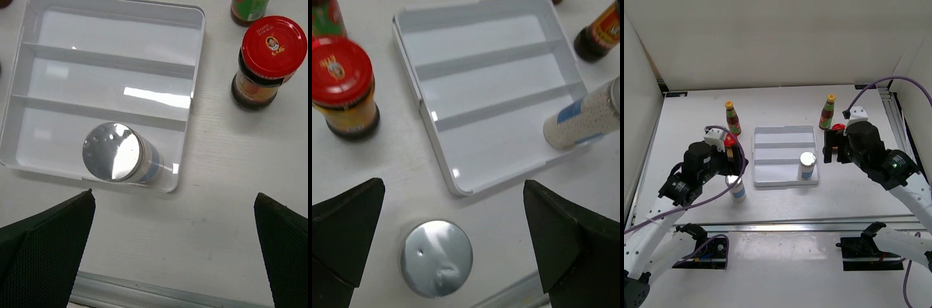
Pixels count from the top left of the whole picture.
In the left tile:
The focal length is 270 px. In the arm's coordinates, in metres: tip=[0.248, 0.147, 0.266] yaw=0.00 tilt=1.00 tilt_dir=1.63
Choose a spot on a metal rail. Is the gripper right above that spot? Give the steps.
Metal rail: pixel (170, 301)
Spot straight below the gripper: (196, 198)
Offset right in the image ≈ -0.037 m
Offset up in the image ≈ -0.152 m
Image right, in the arm's axes = (cos(yaw), sin(yaw)) = (cos(0.00), sin(0.00)) = (1.000, 0.000)
Image up, in the arm's axes = (-sin(yaw), cos(yaw)) = (0.000, 1.000)
Move = offset right * image right + offset up * image up = -0.037 * (1.000, 0.000) + (-0.152) * (0.000, 1.000) = (-0.037, -0.152) m
New position = tip + move = (0.248, 0.147) + (-0.037, -0.152) = (0.211, -0.005) m
Distance to move = sqrt((-0.037)^2 + (-0.152)^2) = 0.156 m
Lined up (within 0.02 m)? 0.156 >= 0.02, so no
